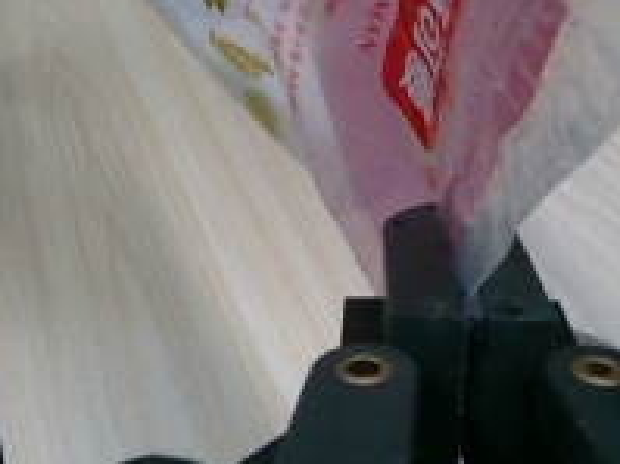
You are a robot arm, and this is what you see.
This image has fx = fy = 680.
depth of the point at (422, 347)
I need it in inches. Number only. 3.2
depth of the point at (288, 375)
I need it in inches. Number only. 10.8
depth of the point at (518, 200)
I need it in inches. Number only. 3.5
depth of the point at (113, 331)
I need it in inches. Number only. 12.0
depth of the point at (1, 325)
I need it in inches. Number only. 12.6
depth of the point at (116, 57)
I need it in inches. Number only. 16.6
